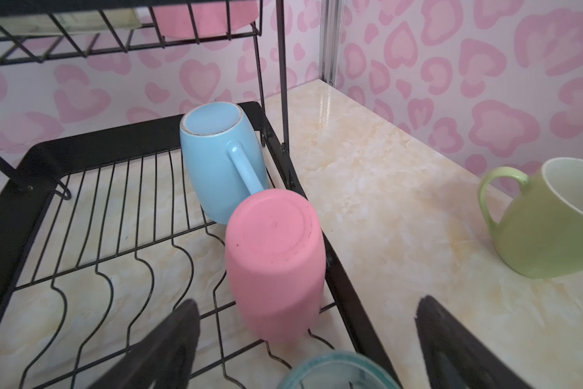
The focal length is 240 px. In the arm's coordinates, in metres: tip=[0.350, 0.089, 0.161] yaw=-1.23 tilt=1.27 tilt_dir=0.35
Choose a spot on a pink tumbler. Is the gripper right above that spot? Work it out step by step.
Pink tumbler: at (275, 259)
Where the gripper would land: (311, 379)
Error right in the image ≈ -0.018 m
Error up in the image ≈ 0.034 m
Image right, in the arm's axes = (cos(yaw), sin(yaw)) = (cos(-1.23), sin(-1.23)) = (0.334, -0.942)
Image up, in the arm's axes = (-sin(yaw), cos(yaw)) = (0.942, 0.334)
Move = error right × image right + error up × image up = -0.018 × (0.334, -0.942) + 0.034 × (0.942, 0.334) = (0.026, 0.028) m
Goal = tip + move = (0.350, 0.089) + (0.026, 0.028) = (0.376, 0.117) m
Distance to move = √(0.026² + 0.028²) = 0.038 m
Lined up (within 0.02 m)? 0.038 ≥ 0.02, so no
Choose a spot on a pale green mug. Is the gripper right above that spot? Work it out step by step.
Pale green mug: at (576, 219)
Where the gripper would land: (311, 379)
Error right in the image ≈ 0.217 m
Error up in the image ≈ 0.086 m
Image right, in the arm's axes = (cos(yaw), sin(yaw)) = (cos(-1.23), sin(-1.23)) = (0.334, -0.942)
Image up, in the arm's axes = (-sin(yaw), cos(yaw)) = (0.942, 0.334)
Move = error right × image right + error up × image up = 0.217 × (0.334, -0.942) + 0.086 × (0.942, 0.334) = (0.153, -0.176) m
Goal = tip + move = (0.350, 0.089) + (0.153, -0.176) = (0.503, -0.087) m
Distance to move = √(0.153² + (-0.176)²) = 0.233 m
Lined up (within 0.02 m)? 0.233 ≥ 0.02, so no
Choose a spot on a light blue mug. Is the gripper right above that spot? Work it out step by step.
Light blue mug: at (220, 146)
Where the gripper would land: (311, 379)
Error right in the image ≈ -0.077 m
Error up in the image ≈ 0.134 m
Image right, in the arm's axes = (cos(yaw), sin(yaw)) = (cos(-1.23), sin(-1.23)) = (0.334, -0.942)
Image up, in the arm's axes = (-sin(yaw), cos(yaw)) = (0.942, 0.334)
Move = error right × image right + error up × image up = -0.077 × (0.334, -0.942) + 0.134 × (0.942, 0.334) = (0.101, 0.117) m
Goal = tip + move = (0.350, 0.089) + (0.101, 0.117) = (0.451, 0.206) m
Distance to move = √(0.101² + 0.117²) = 0.155 m
Lined up (within 0.02 m)? 0.155 ≥ 0.02, so no
